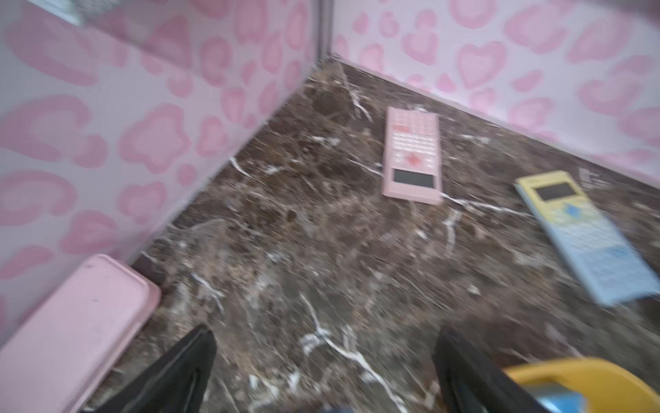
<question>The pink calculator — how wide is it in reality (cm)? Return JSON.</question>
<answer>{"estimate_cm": 8.8}</answer>
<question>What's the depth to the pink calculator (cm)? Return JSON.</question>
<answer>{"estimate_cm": 35.4}</answer>
